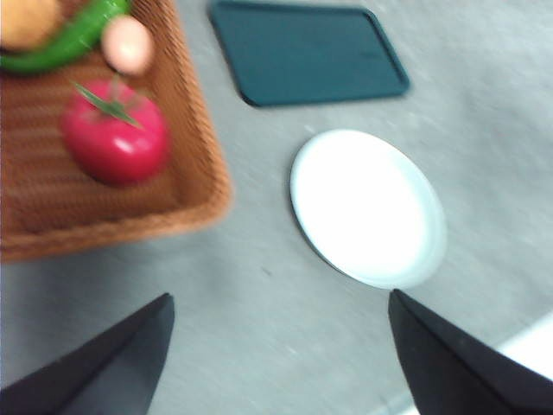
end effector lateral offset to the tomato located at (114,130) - 0.128 meters left.
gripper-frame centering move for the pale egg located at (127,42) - 0.148 meters left and 0.087 meters up.
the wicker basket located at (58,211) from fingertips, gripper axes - 0.188 meters left, 0.046 meters down and 0.201 meters forward.
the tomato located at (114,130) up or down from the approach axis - Up.
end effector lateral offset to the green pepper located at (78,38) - 0.193 meters left.
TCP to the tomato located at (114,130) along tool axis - 0.193 meters.
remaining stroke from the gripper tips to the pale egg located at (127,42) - 0.299 meters.
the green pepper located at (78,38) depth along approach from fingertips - 0.296 meters.
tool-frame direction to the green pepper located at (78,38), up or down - Up.
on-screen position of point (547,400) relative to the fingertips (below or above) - Below.
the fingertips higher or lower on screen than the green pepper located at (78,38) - Lower.
